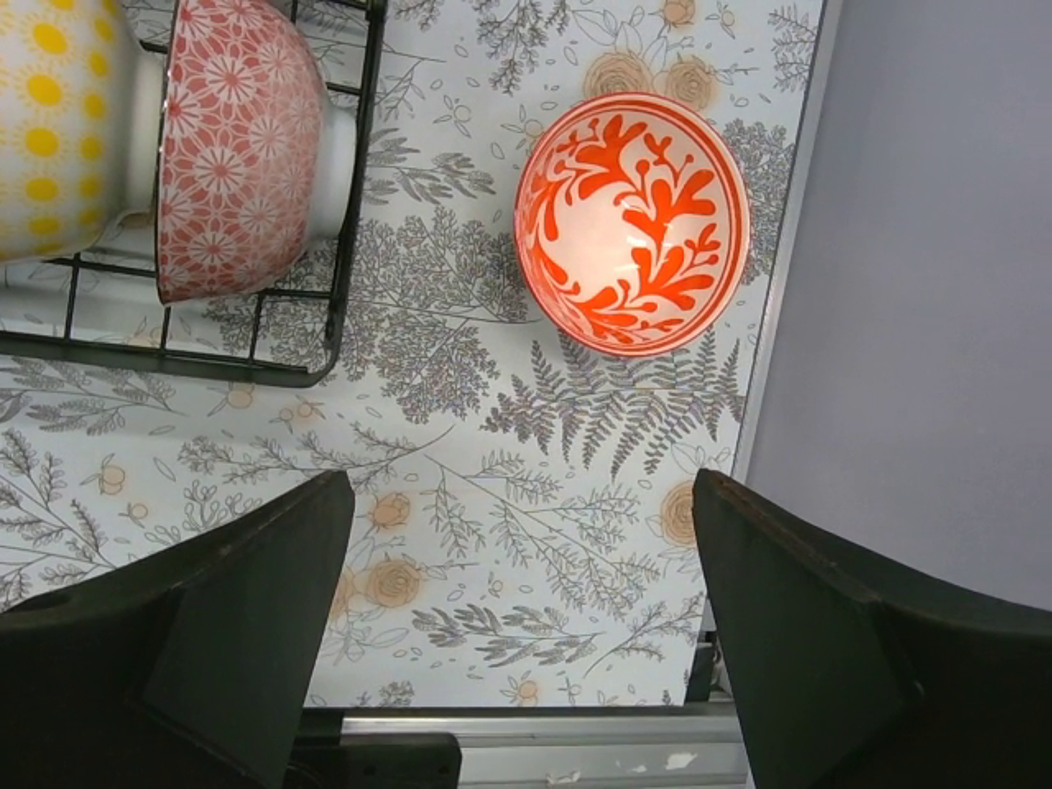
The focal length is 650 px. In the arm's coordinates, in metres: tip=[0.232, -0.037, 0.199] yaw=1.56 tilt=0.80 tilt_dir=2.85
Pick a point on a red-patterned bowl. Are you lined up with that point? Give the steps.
Red-patterned bowl: pixel (630, 201)
Going straight down, the gripper lands at: (424, 401)
Offset right in the picture ≈ 0.103 m
Offset up in the picture ≈ 0.101 m
Picture right, in the arm's axes = (cos(yaw), sin(yaw)) = (cos(1.56), sin(1.56)) = (0.011, 1.000)
Picture up, in the arm's axes = (-sin(yaw), cos(yaw)) = (-1.000, 0.011)
Move = offset right × picture right + offset up × picture up = 0.103 × (0.011, 1.000) + 0.101 × (-1.000, 0.011) = (-0.100, 0.104) m
New position = tip + move = (0.232, -0.037) + (-0.100, 0.104) = (0.132, 0.067) m
Length of the move = √((-0.100)² + 0.104²) = 0.144 m
Lined up (within 0.02 m)? 0.144 ≥ 0.02, so no
